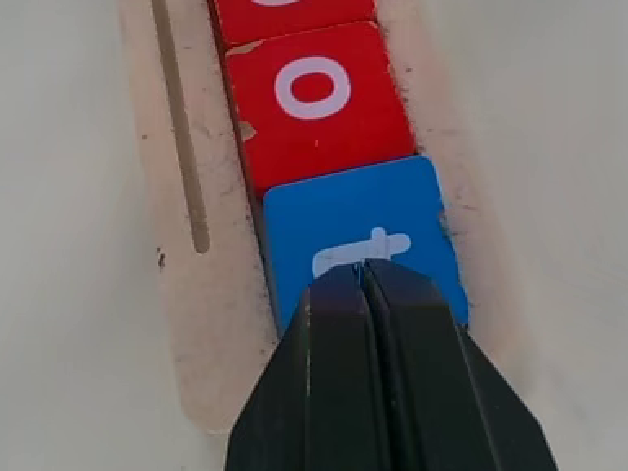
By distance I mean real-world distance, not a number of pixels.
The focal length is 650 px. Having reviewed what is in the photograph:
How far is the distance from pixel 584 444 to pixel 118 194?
112 mm

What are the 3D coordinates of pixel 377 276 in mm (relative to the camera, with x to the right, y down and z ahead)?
(8, 5, 85)

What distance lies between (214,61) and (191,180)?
2.6cm

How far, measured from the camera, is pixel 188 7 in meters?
0.135

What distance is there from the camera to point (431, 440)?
60 millimetres

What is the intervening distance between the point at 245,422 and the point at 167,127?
7.2 cm

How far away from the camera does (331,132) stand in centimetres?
11.8

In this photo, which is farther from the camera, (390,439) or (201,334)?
(201,334)

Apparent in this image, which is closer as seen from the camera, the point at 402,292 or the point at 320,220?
the point at 402,292

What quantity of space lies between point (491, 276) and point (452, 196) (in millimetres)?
17

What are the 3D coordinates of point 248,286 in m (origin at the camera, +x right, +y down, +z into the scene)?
(-0.011, 0.009, 0.113)

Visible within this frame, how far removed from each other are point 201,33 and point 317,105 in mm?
32

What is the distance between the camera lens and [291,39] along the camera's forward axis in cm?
12.5

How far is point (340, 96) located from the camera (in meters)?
0.121

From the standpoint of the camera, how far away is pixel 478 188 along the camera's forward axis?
13.8 centimetres

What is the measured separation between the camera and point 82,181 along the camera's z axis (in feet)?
0.493

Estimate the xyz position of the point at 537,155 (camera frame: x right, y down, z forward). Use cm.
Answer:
(4.9, -1.8, 14.1)

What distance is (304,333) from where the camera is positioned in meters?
0.072

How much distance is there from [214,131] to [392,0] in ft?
0.163

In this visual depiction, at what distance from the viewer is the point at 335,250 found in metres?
0.106
